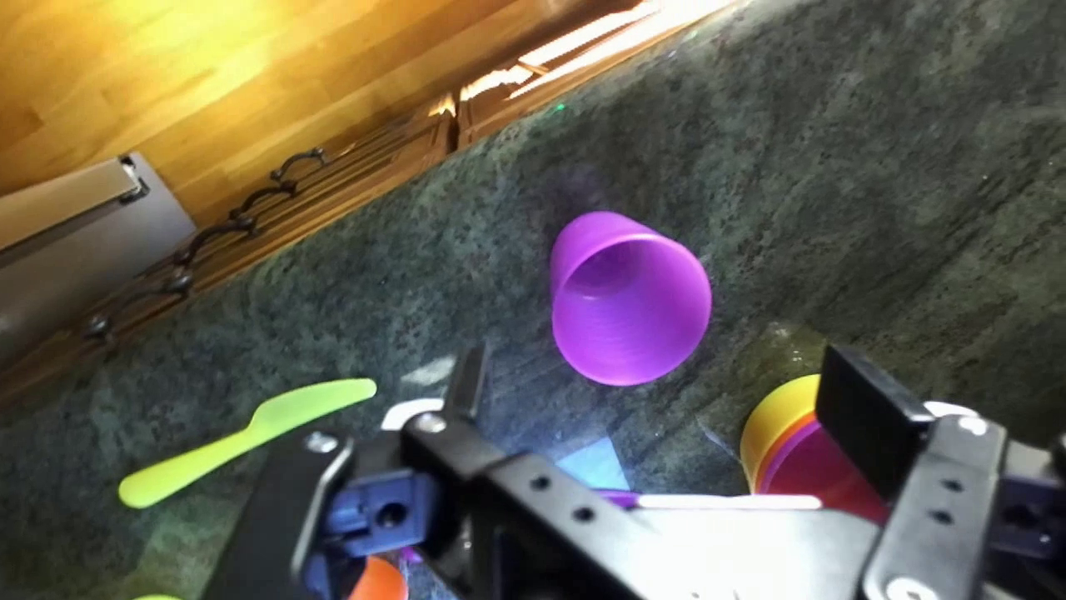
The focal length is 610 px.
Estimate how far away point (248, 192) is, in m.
1.283
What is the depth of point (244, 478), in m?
0.395
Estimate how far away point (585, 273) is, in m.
0.369
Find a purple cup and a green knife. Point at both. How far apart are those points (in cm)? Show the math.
Purple cup: pixel (632, 300), depth ≈ 35.6 cm
Green knife: pixel (249, 433), depth ≈ 38.0 cm
Offset in the image plane ≈ 24.9 cm
Depth offset = 38.0 - 35.6 = 2.4 cm
Straight-line distance = √(offset in the image plane² + depth offset²) = √(24.9² + 2.4²) = 25.0 cm
